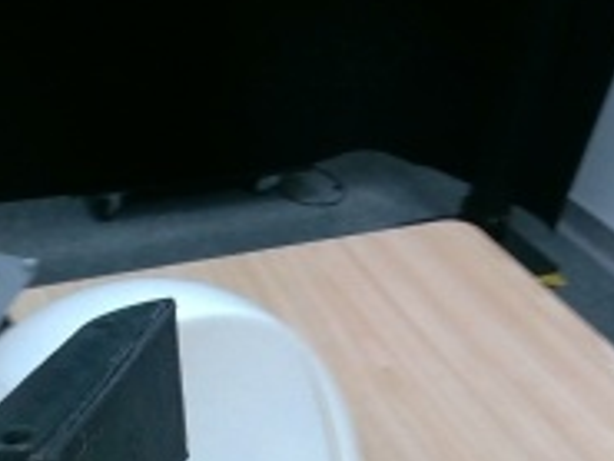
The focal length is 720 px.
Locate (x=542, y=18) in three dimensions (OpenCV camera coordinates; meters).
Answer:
(0.488, -0.437, 1.485)

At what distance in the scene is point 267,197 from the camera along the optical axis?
6.146 ft

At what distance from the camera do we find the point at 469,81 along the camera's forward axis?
1.83 m

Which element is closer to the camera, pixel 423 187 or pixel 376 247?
pixel 376 247

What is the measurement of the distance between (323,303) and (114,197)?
1.30 m

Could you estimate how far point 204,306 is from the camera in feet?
0.67

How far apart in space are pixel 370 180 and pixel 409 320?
57.89 inches

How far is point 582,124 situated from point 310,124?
2.022ft

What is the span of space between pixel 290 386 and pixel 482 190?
5.148ft

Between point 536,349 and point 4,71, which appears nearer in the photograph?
point 536,349

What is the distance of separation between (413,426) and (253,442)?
0.837ft

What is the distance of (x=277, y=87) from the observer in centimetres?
164.2

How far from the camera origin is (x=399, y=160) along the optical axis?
209.6 cm

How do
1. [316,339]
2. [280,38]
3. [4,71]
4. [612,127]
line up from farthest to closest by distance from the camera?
[612,127], [280,38], [4,71], [316,339]

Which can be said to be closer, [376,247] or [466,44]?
[376,247]

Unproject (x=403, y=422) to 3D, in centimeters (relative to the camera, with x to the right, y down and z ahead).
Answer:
(6.1, 12.1, 44.4)

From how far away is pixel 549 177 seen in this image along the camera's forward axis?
1.64 meters

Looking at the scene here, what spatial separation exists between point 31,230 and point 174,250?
1.026ft

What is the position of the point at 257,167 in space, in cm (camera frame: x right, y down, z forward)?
(-11.0, -14.4, 172.3)

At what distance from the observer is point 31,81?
140.6 cm

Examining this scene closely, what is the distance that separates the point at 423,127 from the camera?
6.101 feet

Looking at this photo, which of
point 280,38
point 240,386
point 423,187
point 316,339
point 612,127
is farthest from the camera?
point 423,187

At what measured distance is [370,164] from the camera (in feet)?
6.80
